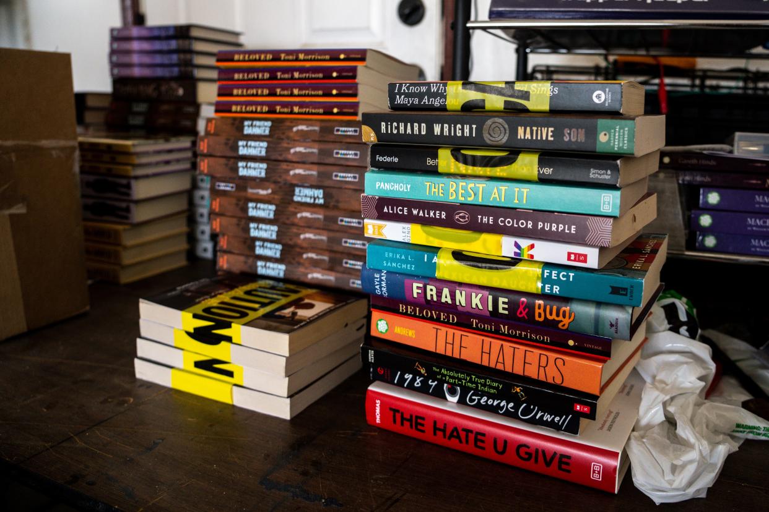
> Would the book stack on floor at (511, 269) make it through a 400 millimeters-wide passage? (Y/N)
Y
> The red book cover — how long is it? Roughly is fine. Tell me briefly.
Around 192 millimeters long.
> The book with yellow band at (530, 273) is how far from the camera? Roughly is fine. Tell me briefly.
Roughly 707 millimeters from the viewpoint.
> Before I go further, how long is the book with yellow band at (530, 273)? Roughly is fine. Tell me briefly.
That's around 216 millimeters.
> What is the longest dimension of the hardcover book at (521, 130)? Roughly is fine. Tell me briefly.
Around 214 millimeters long.
